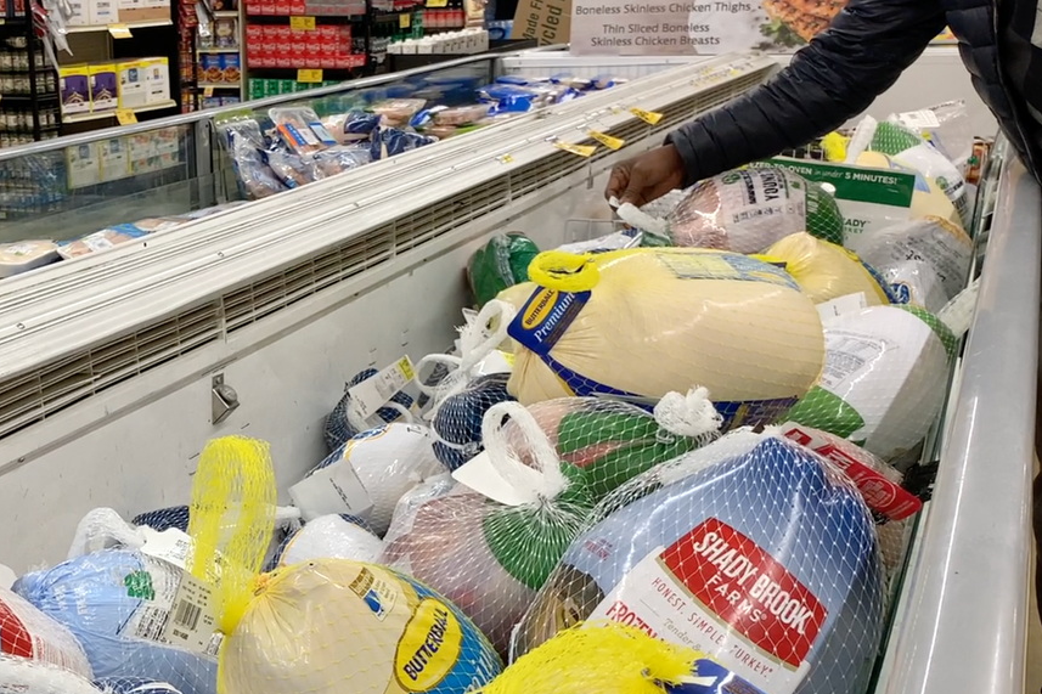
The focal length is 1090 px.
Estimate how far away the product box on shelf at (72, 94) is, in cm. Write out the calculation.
Edges: (72, 65), (76, 114)
Real size ~ 30.5 cm
Size in the image = sqrt((76 - 72)**2 + (114 - 65)**2) = 49 px
Distance = focal length * real size / size in the image = 1090 * 30.5 / 49 = 678.5 cm
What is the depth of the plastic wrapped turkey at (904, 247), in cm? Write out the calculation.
Edges: (859, 237), (968, 282)
Real size ~ 29.1 cm
Size in the image = sqrt((968 - 859)**2 + (282 - 237)**2) = 118 px
Distance = focal length * real size / size in the image = 1090 * 29.1 / 118 = 268.8 cm
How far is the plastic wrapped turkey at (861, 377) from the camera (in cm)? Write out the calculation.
Edges: (909, 305), (851, 442)
Real size ~ 22.0 cm
Size in the image = sqrt((909 - 851)**2 + (442 - 305)**2) = 149 px
Distance = focal length * real size / size in the image = 1090 * 22.0 / 149 = 160.9 cm
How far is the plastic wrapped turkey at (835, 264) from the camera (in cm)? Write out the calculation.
Edges: (764, 251), (891, 301)
Real size ~ 27.8 cm
Size in the image = sqrt((891 - 764)**2 + (301 - 251)**2) = 136 px
Distance = focal length * real size / size in the image = 1090 * 27.8 / 136 = 222.8 cm
